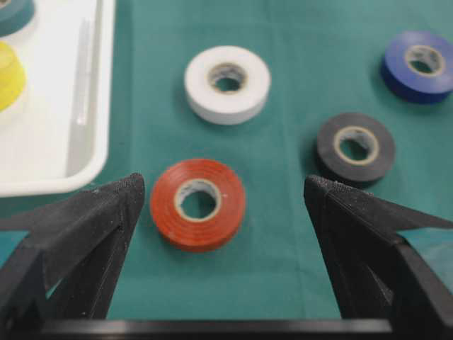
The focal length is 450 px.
**Question:** Test: the white tape at pixel (233,106) width greater than 18 cm? Reply YES or NO.
**Answer:** NO

**Question:** Test: the black tape at pixel (357,127) width greater than 3 cm? Reply YES or NO.
**Answer:** YES

